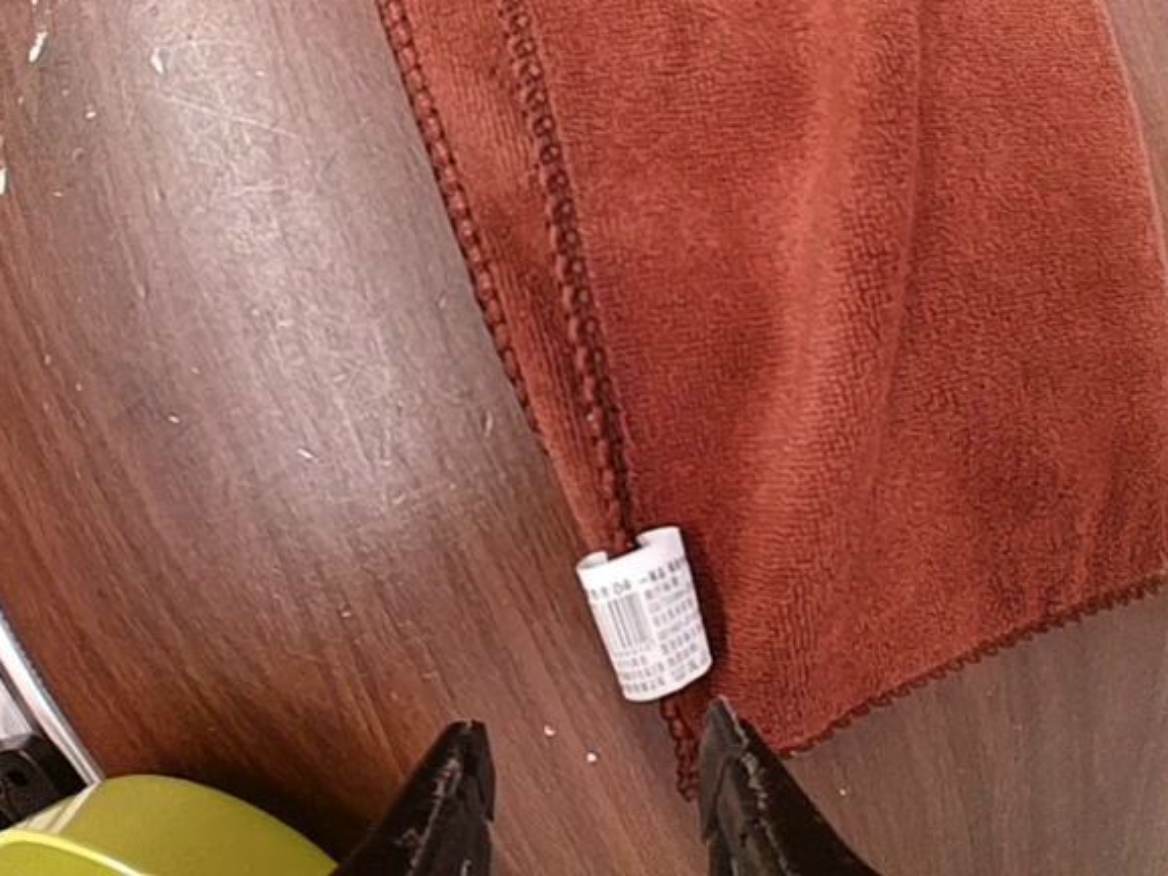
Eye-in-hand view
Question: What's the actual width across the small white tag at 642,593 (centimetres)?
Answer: 1.8 cm

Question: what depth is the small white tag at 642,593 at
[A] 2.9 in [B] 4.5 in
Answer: [B]

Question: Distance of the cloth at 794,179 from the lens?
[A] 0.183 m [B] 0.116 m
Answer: [B]

